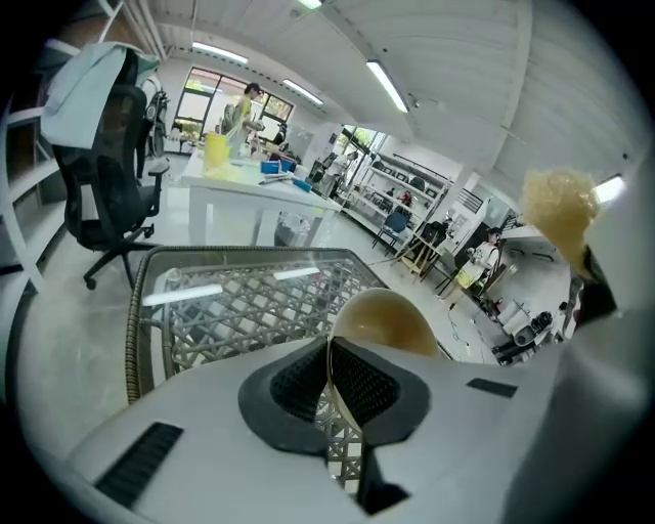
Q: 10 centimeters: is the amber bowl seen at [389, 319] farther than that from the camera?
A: yes
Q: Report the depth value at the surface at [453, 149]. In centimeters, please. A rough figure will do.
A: 241 centimeters
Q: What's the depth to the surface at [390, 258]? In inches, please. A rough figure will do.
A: 115 inches
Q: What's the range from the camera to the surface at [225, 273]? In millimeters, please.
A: 282 millimeters
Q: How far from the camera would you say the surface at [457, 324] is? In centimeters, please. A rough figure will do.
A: 195 centimeters
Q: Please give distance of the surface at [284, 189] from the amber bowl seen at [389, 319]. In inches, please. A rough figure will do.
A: 21 inches
